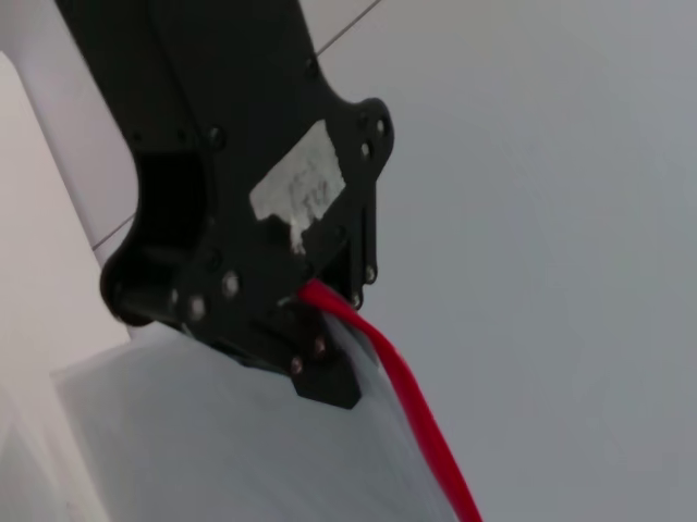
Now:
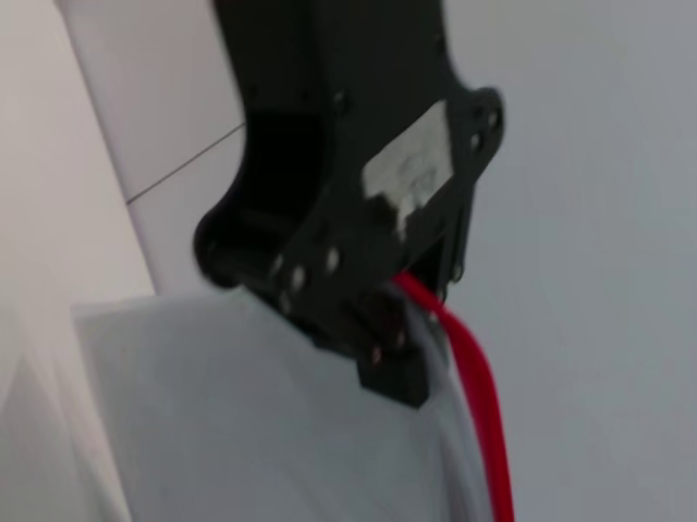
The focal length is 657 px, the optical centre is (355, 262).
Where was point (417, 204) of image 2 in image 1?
[313, 218]
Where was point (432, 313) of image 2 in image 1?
[348, 318]
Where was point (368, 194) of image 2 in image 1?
[259, 217]
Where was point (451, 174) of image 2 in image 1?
[344, 185]
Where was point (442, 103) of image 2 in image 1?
[322, 122]
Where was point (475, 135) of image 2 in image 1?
[364, 144]
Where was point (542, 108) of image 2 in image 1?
[481, 104]
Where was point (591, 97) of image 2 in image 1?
[526, 88]
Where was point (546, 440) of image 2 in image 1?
[516, 426]
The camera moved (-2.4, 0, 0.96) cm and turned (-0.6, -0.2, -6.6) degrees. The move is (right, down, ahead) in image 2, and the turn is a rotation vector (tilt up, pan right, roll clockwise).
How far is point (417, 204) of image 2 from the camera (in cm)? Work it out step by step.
Match in image 1: (313, 218)
Lens distortion: small
With the camera's turn undone = (313, 218) rotated by (0.6, 0.2, 6.6) degrees = (321, 207)
Shift in x = 321 - 417 = -96 px
Pixels from centre = 321 - 355 = -34 px
Depth = (focal length * move right - pixels from centre * move ahead) / shift = (657 * (-2.4) - (-34) * 0.96) / (-96) = (-1576.8 - (-32.64)) / (-96) = -1544.16 / (-96) = 16.1 cm
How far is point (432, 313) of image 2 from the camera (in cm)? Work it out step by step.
Match in image 1: (348, 318)
Lens distortion: small
With the camera's turn undone = (348, 318) rotated by (0.6, 0.2, 6.6) degrees = (344, 310)
Shift in x = 344 - 432 = -88 px
Pixels from centre = 344 - 355 = -11 px
Depth = (focal length * move right - pixels from centre * move ahead) / shift = (657 * (-2.4) - (-11) * 0.96) / (-88) = (-1576.8 - (-10.56)) / (-88) = -1566.24 / (-88) = 17.8 cm
